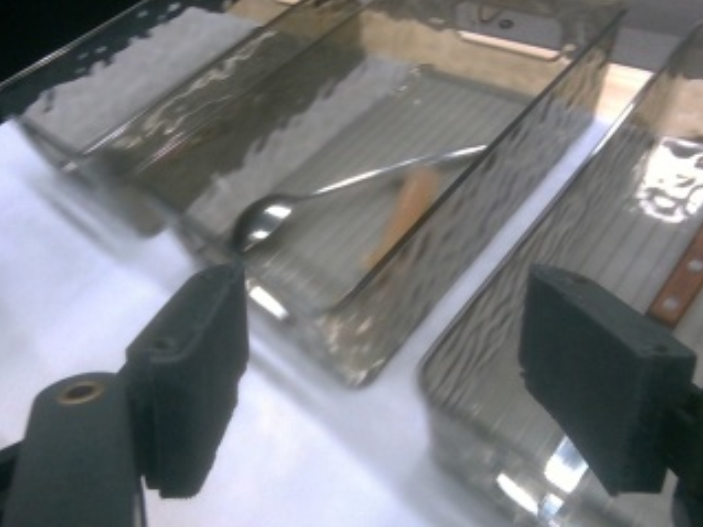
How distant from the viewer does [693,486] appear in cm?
6.6

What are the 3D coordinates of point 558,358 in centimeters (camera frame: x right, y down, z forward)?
(3.8, 1.8, 8.9)

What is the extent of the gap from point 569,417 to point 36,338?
1.039ft

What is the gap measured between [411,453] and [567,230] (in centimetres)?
12.9

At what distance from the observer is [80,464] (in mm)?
52

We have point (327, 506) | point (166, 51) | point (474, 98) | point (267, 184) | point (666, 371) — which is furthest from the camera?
point (166, 51)

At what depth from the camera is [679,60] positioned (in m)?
0.262

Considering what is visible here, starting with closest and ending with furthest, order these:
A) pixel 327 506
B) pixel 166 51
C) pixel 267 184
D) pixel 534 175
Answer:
pixel 327 506 → pixel 534 175 → pixel 267 184 → pixel 166 51

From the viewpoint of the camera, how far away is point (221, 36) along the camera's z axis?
474 millimetres

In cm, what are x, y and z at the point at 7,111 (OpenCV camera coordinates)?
(-25.0, -11.0, 33.9)

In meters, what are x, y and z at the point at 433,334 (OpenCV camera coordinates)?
(0.043, 0.037, 0.254)

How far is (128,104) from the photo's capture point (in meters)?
0.429

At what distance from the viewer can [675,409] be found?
7.0cm

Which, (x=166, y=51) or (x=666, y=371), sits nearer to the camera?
(x=666, y=371)

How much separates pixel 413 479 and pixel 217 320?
165 millimetres

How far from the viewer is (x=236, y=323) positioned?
93 millimetres

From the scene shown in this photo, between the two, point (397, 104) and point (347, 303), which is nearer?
point (347, 303)

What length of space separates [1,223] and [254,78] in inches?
9.21

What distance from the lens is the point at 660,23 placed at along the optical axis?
1.283 ft

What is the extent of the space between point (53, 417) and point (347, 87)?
1.086 feet

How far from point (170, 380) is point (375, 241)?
0.777 feet

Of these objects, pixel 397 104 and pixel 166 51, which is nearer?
pixel 397 104

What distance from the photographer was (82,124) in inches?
15.99
